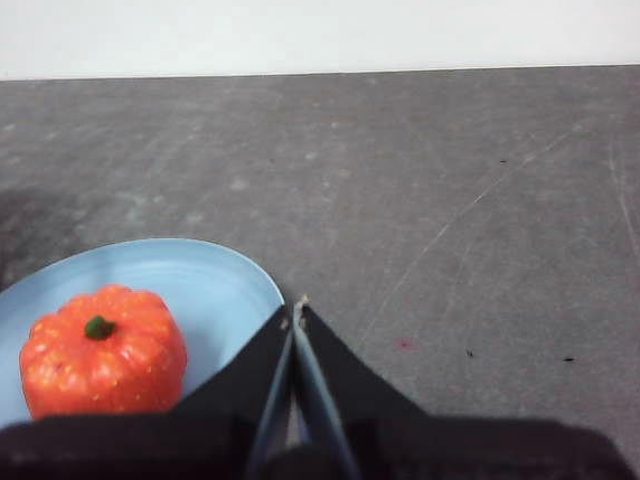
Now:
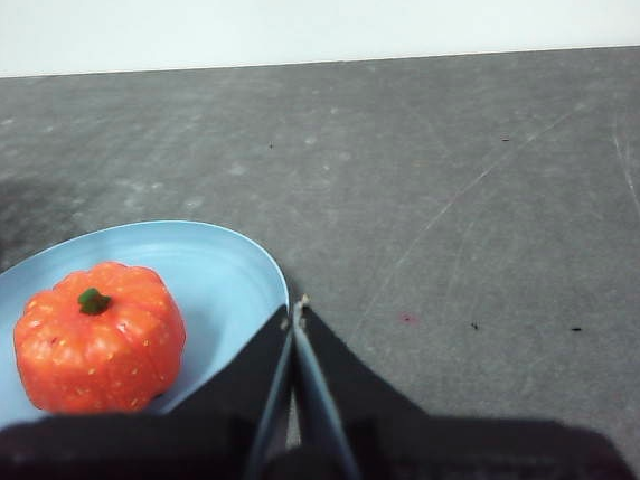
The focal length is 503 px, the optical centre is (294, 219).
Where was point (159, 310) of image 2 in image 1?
[162, 336]
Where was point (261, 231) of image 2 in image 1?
[261, 249]
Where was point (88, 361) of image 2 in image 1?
[93, 387]
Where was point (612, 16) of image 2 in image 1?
[611, 35]
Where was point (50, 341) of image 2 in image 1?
[56, 367]
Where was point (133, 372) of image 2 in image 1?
[136, 397]
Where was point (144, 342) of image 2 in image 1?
[148, 369]
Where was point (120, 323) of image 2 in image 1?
[124, 350]
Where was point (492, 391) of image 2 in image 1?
hidden
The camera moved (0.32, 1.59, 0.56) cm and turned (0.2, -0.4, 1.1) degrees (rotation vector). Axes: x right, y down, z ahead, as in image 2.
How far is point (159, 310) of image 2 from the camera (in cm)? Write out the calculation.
In image 1: (162, 336)
Lens distortion: small
Without the rotation = (162, 336) rotated by (-0.2, 0.4, -1.1) degrees = (168, 340)
Disparity in y = 340 - 310 = 30 px
Pixels from centre = 340 - 219 = 121 px
Depth = (focal length * move down - pixels from centre * move ahead) / disparity = (503 * 1.59 - 121 * 0.56) / 30 = (799.77 - 67.76) / 30 = 732.01 / 30 = 24.4 cm
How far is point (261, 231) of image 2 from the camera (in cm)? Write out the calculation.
In image 1: (261, 249)
Lens distortion: small
Without the rotation = (261, 249) rotated by (-0.2, 0.4, -1.1) degrees = (265, 251)
Disparity in y = 251 - 231 = 20 px
Pixels from centre = 251 - 219 = 32 px
Depth = (focal length * move down - pixels from centre * move ahead) / disparity = (503 * 1.59 - 32 * 0.56) / 20 = (799.77 - 17.92) / 20 = 781.85 / 20 = 39.1 cm
